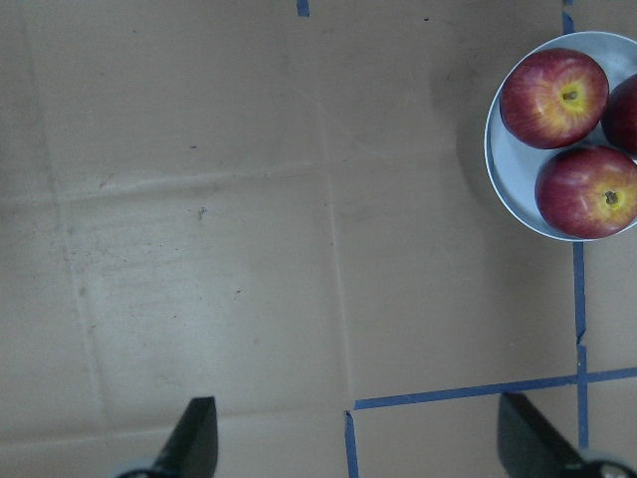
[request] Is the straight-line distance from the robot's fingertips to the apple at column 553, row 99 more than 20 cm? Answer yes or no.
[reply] Yes.
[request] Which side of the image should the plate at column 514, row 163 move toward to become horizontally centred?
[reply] left
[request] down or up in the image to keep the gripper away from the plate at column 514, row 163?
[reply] down
